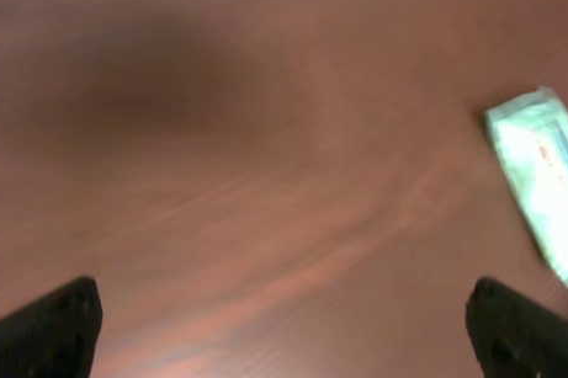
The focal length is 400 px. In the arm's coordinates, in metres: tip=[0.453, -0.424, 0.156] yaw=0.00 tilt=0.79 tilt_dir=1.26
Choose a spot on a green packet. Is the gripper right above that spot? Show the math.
Green packet: pixel (552, 170)
Spot straight below the gripper: (202, 283)
Error right in the image ≈ 0.246 m
Error up in the image ≈ 0.082 m
Image right, in the arm's axes = (cos(yaw), sin(yaw)) = (cos(0.00), sin(0.00)) = (1.000, 0.000)
Image up, in the arm's axes = (-sin(yaw), cos(yaw)) = (0.000, 1.000)
Move = error right · image right + error up · image up = 0.246 · (1.000, 0.000) + 0.082 · (0.000, 1.000) = (0.246, 0.082) m
New position = tip + move = (0.453, -0.424) + (0.246, 0.082) = (0.699, -0.342) m
Distance to move = √(0.246² + 0.082²) = 0.259 m
Lined up (within 0.02 m)? 0.259 ≥ 0.02, so no
